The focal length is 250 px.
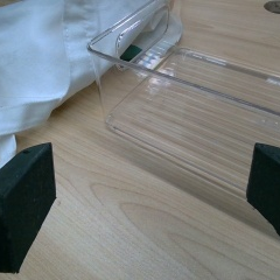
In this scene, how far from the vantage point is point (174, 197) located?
182mm

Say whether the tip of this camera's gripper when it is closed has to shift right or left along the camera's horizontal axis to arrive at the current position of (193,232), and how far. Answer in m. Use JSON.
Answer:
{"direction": "right", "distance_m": 0.030}

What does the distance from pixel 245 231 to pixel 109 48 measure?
159 mm

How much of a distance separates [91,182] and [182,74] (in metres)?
0.16

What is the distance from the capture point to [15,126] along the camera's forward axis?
0.683ft

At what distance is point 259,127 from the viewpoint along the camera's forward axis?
0.22m

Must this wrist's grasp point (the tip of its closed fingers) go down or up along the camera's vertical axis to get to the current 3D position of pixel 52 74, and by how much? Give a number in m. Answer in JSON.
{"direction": "up", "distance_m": 0.075}

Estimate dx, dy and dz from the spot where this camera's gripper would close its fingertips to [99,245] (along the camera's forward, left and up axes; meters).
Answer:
(0.049, 0.030, -0.061)

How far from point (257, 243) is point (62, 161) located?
152 mm

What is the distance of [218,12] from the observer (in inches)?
14.82

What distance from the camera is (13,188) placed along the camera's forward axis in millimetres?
66

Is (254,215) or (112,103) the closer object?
(254,215)

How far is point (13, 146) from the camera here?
0.685 ft

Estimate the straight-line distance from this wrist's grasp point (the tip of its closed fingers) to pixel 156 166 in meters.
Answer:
0.09

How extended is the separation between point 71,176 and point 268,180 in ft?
0.48

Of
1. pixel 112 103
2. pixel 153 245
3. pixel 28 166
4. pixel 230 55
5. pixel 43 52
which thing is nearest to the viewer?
pixel 28 166

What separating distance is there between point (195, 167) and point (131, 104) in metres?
0.09

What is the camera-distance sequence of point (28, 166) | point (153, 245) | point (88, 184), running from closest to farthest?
point (28, 166), point (153, 245), point (88, 184)

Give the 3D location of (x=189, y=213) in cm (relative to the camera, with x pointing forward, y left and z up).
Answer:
(17.4, -3.4, -5.0)

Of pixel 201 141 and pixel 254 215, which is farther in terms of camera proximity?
pixel 201 141

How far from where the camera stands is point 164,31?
0.28 m

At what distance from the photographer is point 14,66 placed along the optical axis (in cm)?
27.0

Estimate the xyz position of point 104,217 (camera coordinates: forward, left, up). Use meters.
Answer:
(0.174, 0.025, -0.053)

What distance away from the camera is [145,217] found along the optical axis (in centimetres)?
17.3

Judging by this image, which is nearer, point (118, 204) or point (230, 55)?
point (118, 204)

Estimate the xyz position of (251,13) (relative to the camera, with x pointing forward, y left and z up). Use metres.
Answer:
(0.369, -0.160, 0.182)

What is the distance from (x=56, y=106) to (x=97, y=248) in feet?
0.42
